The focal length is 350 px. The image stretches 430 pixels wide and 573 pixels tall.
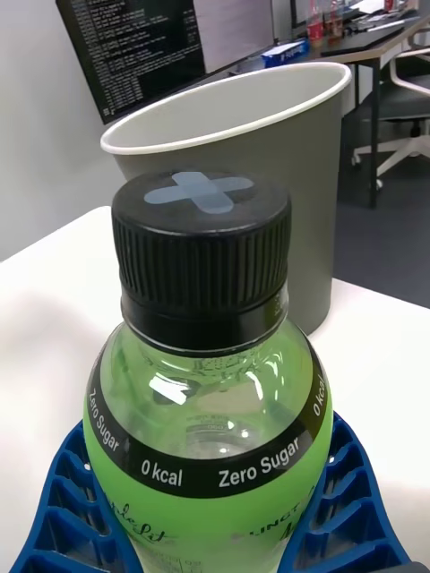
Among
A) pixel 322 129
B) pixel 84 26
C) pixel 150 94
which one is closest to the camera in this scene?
pixel 322 129

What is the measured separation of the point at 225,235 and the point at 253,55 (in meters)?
2.159

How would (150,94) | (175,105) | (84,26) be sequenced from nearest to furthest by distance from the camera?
(175,105), (84,26), (150,94)

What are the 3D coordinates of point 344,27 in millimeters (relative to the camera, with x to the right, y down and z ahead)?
(714, -1406, 1862)

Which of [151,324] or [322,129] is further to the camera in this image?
[322,129]

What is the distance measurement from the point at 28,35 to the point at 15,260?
3.623 ft

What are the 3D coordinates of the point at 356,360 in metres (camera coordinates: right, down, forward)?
(0.140, 0.068, 0.336)

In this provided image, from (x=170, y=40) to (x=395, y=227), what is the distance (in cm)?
134.3

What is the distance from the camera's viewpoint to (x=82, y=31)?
1.295 m

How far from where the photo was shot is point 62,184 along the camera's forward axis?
160.5 cm

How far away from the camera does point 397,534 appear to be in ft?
0.739

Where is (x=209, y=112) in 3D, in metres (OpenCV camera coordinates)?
(-0.002, -0.197, 0.389)

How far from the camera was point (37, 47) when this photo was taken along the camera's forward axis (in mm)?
1350

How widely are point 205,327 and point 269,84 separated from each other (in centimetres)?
36.6

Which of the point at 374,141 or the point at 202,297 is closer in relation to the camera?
the point at 202,297

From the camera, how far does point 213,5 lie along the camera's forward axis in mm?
1596

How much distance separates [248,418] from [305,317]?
295 millimetres

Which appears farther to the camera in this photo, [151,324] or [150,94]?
[150,94]

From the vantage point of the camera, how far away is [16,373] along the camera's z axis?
1.476 feet

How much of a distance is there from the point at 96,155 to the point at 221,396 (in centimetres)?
181.2

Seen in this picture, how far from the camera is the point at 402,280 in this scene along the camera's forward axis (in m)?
1.404

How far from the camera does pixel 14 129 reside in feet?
4.550

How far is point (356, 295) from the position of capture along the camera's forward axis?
1.331ft
